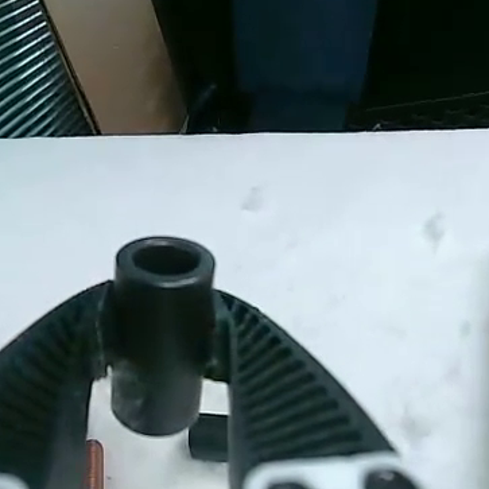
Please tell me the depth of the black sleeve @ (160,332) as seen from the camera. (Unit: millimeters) 119 millimeters
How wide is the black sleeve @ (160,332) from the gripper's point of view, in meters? 0.023 meters
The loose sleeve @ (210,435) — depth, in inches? 8.7 inches
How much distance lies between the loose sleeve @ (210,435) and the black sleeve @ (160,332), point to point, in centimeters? 12.1 centimeters
